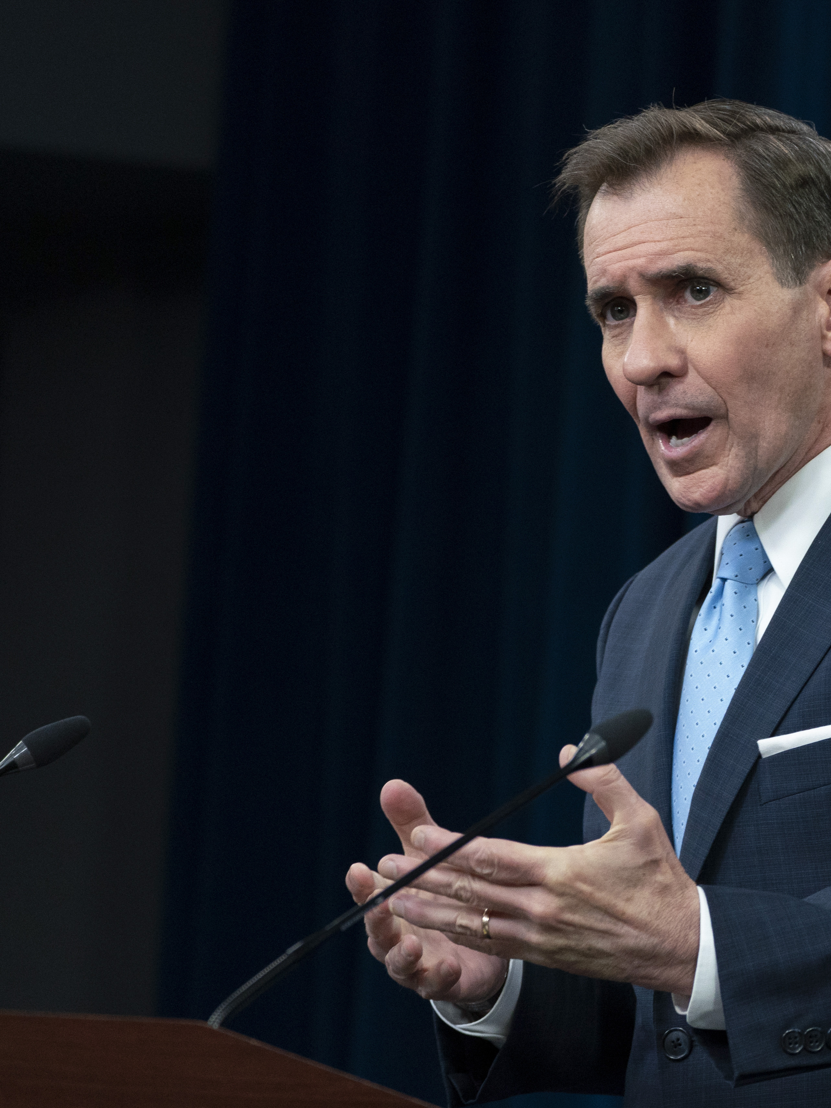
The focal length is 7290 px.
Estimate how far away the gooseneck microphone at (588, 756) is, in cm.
428.8
